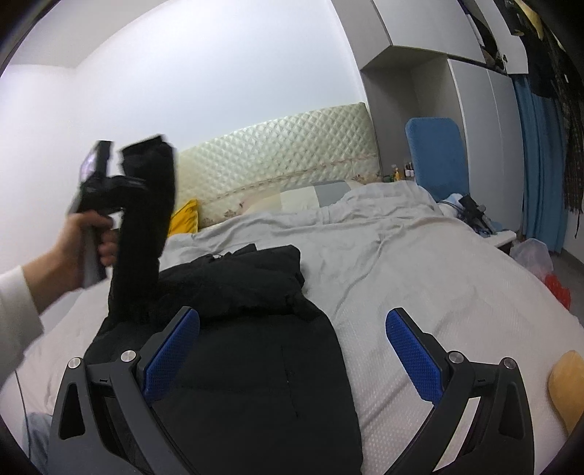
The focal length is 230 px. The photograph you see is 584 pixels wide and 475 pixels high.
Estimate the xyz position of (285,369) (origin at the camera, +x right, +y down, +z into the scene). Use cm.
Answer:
(-0.7, 17.9, 28.2)

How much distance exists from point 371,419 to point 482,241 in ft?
1.783

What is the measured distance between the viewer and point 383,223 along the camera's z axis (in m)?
0.658

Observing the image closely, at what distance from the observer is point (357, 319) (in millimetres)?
357

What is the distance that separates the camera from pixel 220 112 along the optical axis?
1177 millimetres

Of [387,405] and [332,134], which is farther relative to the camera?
[332,134]

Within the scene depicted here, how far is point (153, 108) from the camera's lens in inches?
44.17

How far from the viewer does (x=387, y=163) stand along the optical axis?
1.256 meters

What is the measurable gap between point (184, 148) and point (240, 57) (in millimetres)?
710

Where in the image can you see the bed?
(438,292)

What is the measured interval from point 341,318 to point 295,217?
20.76 inches

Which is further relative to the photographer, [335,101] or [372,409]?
[335,101]

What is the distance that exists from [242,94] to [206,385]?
143.3 cm

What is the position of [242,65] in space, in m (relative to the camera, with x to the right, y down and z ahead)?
(-0.302, -1.116, 1.052)

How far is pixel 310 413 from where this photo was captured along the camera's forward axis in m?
0.202

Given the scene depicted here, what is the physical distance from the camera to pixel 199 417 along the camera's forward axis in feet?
0.649

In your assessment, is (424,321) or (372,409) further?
(424,321)

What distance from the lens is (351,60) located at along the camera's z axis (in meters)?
1.031
